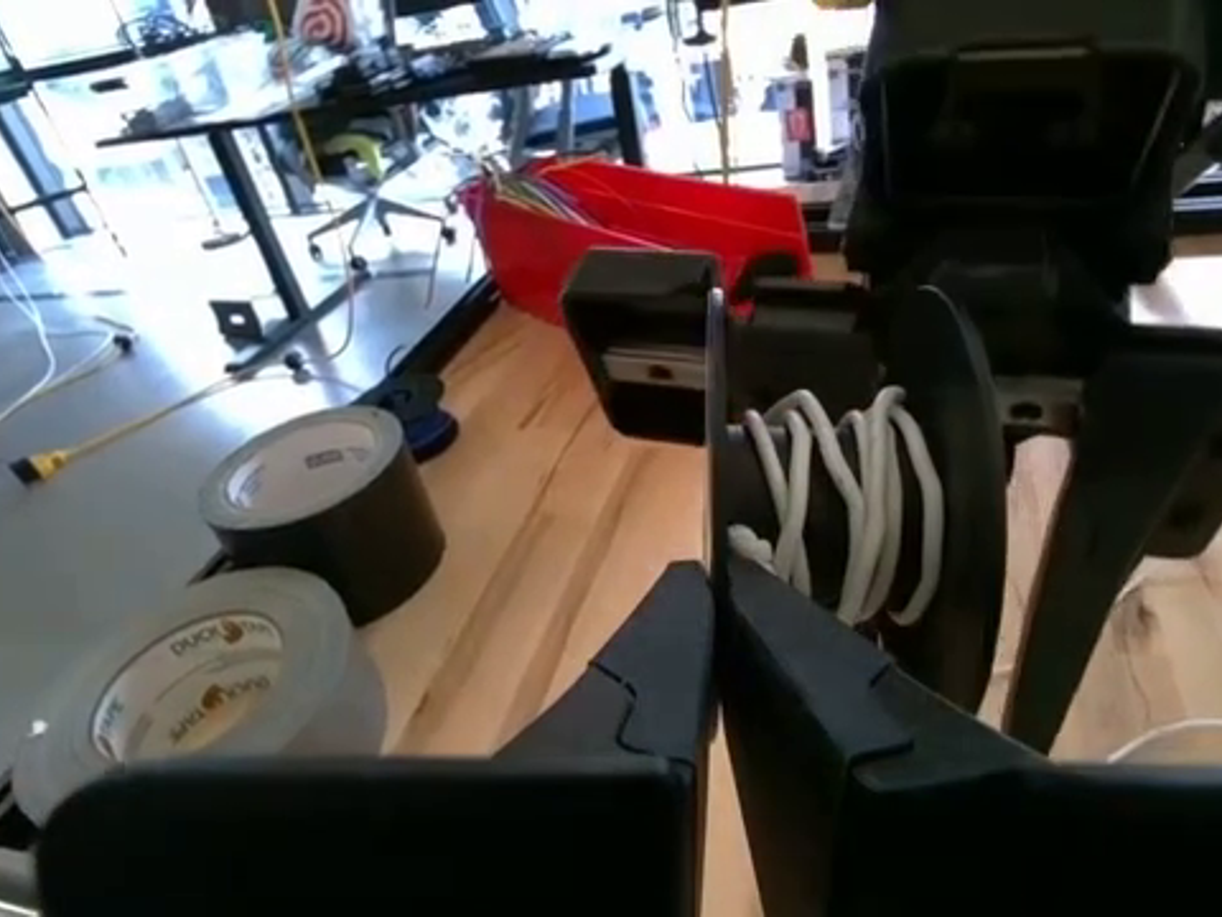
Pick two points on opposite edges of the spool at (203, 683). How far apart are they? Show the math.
Real span ≈ 13.2 cm
Edge pixels: (45, 717), (364, 650)
Span in pixels = √((364 - 45)² + (717 - 650)²) = 326 px
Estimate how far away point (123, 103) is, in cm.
235.7
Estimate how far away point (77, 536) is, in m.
2.111
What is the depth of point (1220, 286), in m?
0.553
